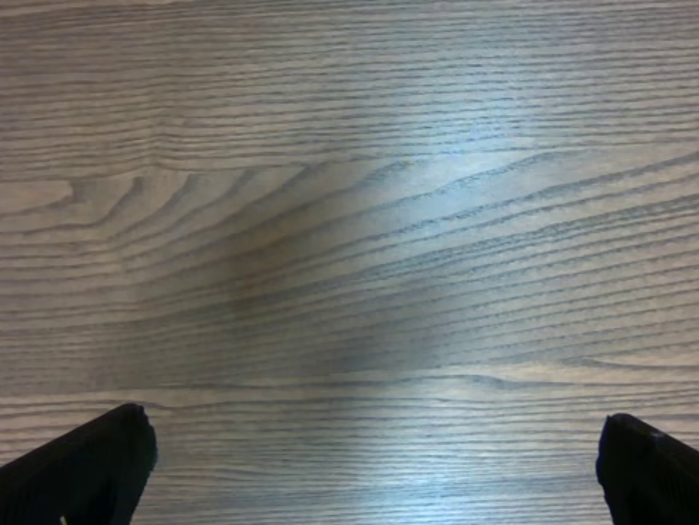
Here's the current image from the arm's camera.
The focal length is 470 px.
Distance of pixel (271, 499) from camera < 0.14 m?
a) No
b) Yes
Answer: a) No
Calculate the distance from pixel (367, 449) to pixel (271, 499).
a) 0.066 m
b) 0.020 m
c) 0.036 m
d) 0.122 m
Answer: a) 0.066 m
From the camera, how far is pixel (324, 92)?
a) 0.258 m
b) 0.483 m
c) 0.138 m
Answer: a) 0.258 m
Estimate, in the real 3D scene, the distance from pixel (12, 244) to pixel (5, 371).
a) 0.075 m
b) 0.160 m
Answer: a) 0.075 m
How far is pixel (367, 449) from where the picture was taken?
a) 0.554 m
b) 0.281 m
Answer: b) 0.281 m
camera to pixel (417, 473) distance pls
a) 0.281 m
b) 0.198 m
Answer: a) 0.281 m
